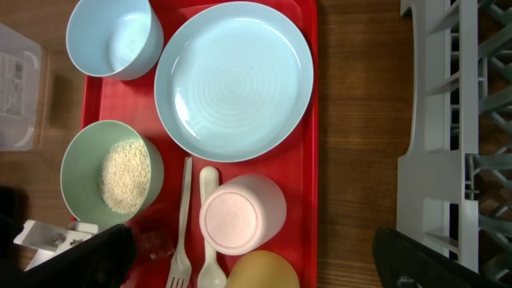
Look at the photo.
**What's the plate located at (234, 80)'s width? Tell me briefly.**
The true width of the plate located at (234, 80) is 0.186 m.

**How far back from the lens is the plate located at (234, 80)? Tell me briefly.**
The distance from the camera to the plate located at (234, 80) is 0.309 m.

